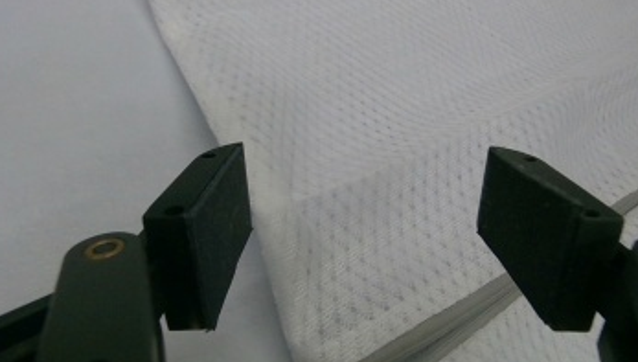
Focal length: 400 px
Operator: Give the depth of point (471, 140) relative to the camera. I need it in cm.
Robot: 20.5 cm
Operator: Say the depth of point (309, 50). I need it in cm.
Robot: 21.7 cm
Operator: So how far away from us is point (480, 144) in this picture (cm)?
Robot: 20.4 cm
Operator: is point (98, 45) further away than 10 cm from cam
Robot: yes
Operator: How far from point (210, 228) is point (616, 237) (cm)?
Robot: 8.0 cm
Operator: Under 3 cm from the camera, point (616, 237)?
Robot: no
